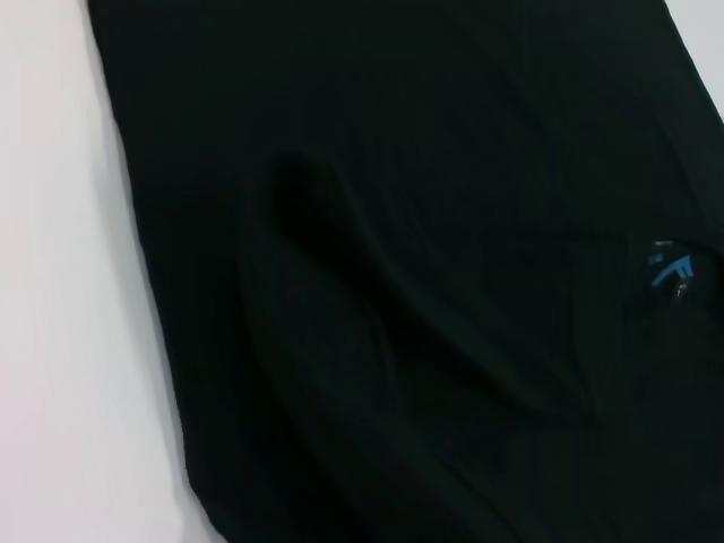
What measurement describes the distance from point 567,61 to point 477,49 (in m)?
0.090

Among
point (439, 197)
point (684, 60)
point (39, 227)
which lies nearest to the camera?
point (39, 227)

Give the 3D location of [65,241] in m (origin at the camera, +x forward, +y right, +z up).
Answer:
(0.205, -0.085, 0.010)

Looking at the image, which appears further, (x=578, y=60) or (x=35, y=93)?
(x=578, y=60)

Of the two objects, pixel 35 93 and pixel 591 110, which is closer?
pixel 35 93

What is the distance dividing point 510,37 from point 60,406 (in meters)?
0.336

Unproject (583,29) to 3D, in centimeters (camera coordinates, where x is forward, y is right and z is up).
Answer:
(48.1, 15.8, 17.0)

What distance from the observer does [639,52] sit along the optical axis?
52.3 cm

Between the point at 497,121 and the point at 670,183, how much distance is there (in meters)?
0.153

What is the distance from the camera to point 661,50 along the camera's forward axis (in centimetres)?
55.0

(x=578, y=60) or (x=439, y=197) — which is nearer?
(x=439, y=197)

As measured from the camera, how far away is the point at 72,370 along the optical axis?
0.624ft

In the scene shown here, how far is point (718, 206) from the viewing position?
1.558 ft

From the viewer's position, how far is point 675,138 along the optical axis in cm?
49.0

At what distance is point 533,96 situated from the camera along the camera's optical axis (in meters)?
0.401

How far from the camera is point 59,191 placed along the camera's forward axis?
0.210 metres

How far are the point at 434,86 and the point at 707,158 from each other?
26.0 cm

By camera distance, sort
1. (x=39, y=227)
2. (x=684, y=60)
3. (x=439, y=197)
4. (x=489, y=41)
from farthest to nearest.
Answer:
(x=684, y=60) > (x=489, y=41) > (x=439, y=197) > (x=39, y=227)

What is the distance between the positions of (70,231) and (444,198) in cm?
17.2

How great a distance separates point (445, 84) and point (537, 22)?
12.6 centimetres

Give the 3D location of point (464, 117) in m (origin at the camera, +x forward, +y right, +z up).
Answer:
(0.358, 0.057, 0.082)

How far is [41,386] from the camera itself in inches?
7.22

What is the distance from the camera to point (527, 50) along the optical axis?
0.420 meters
